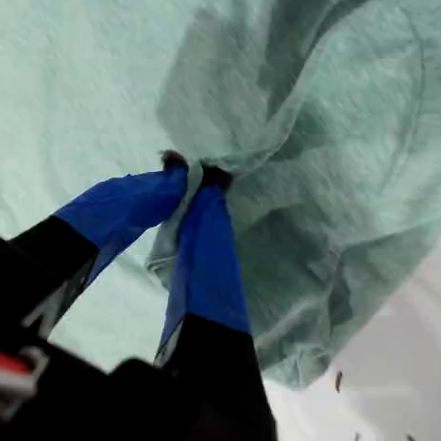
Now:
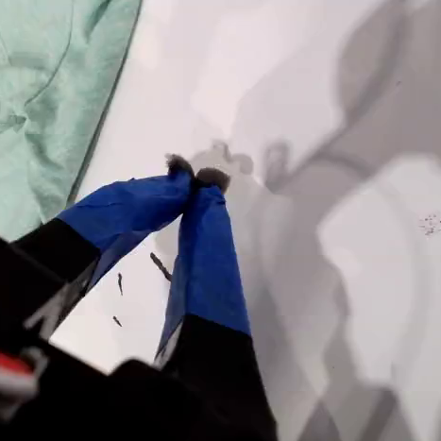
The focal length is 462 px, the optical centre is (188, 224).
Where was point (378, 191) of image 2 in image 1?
out of view
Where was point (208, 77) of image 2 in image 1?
out of view
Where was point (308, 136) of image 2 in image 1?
out of view
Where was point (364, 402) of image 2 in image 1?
out of view
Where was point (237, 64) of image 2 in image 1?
out of view
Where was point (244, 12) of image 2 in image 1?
out of view
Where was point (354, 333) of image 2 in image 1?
out of view
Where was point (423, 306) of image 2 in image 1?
out of view
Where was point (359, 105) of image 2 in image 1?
out of view
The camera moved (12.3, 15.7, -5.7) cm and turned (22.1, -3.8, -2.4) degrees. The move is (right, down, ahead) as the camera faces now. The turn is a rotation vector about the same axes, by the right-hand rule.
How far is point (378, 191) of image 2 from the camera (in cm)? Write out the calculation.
Same point in image 1: out of view, so can't triangulate
Estimated depth ≈ 15.9 cm
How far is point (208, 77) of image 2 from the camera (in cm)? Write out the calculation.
Same point in image 1: out of view, so can't triangulate
Estimated depth ≈ 19.2 cm
